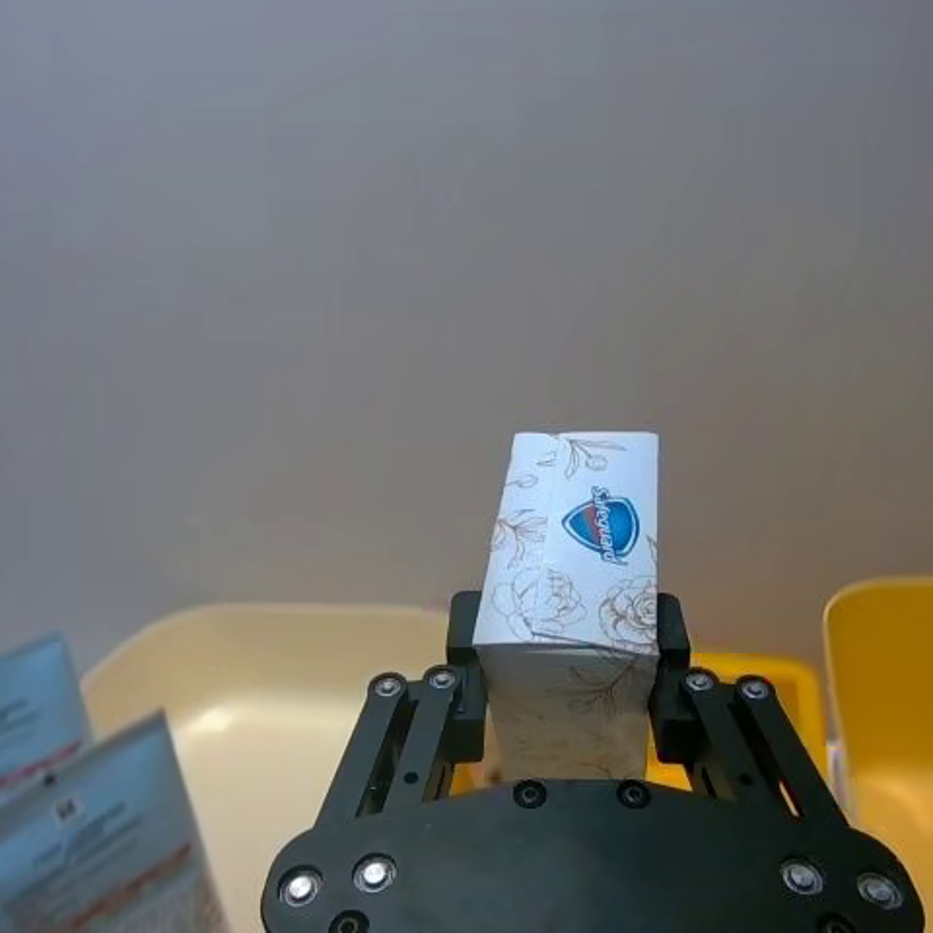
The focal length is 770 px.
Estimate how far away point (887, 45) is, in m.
0.290
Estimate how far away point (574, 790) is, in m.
0.124
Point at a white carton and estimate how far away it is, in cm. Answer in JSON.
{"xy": [568, 601], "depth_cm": 15.5}
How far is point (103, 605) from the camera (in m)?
0.564
